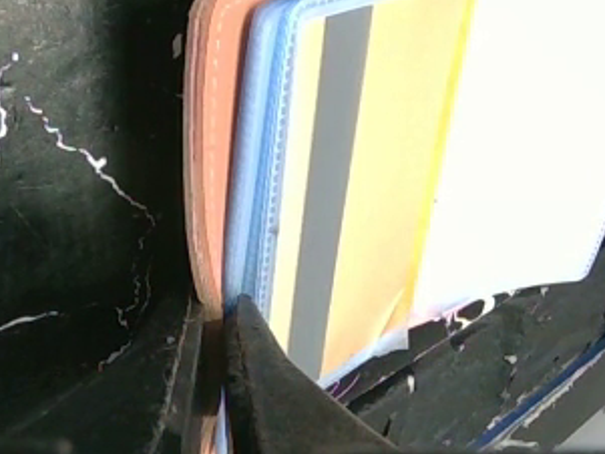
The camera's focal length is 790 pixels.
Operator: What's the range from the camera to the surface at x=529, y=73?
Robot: Roughly 0.180 meters.
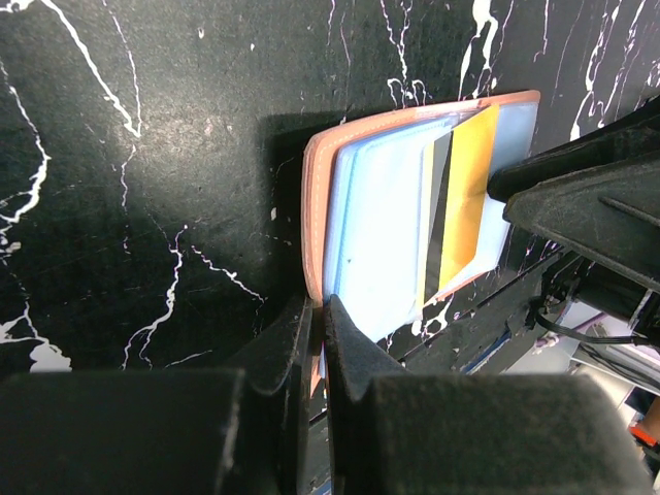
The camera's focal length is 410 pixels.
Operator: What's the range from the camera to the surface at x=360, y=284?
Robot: Roughly 0.151 meters.
